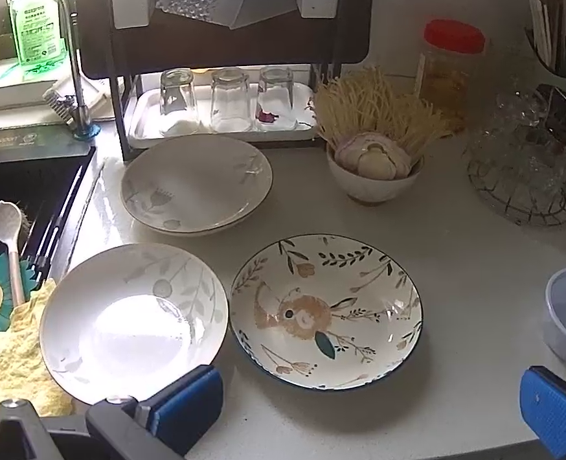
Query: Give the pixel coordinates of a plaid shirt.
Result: Not in the image
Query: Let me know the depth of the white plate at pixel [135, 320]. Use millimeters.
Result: 469 mm
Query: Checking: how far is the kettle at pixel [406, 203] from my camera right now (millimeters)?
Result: No kettle in view
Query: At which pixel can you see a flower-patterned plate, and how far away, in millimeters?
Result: [327, 310], 475 mm
